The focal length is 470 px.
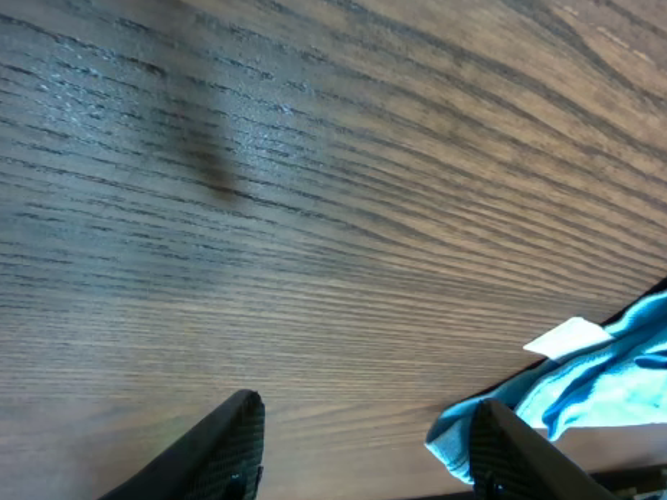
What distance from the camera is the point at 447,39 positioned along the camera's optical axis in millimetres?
78

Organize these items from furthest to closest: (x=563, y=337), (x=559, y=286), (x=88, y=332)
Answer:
(x=563, y=337) > (x=559, y=286) > (x=88, y=332)

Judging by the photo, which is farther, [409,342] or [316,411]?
[316,411]

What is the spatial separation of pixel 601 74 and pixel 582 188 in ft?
0.111

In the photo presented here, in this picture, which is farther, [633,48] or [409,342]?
[409,342]

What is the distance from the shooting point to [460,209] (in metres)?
0.113

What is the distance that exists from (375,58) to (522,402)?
188 mm

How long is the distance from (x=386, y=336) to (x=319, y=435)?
93 millimetres

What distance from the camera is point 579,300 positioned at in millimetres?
162

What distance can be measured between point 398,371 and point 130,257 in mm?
112

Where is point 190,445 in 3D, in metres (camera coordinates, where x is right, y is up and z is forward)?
(-0.021, -0.029, 0.070)

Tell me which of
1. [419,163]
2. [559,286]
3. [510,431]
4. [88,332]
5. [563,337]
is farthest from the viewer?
[563,337]

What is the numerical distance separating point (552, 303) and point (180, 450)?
0.445 feet

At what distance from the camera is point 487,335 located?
6.75 inches

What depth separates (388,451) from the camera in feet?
0.886

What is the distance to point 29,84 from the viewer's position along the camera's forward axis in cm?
7.5

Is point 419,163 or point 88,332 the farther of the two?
point 88,332

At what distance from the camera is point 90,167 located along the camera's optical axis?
0.088 m

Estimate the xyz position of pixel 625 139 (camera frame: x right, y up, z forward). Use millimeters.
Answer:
(68, 26, 102)

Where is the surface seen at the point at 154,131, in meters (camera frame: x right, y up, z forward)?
(-0.031, 0.021, 0.084)

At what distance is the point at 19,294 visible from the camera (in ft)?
0.367

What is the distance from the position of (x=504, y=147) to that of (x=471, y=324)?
0.265 ft

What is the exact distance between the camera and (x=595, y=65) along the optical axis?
3.39 inches
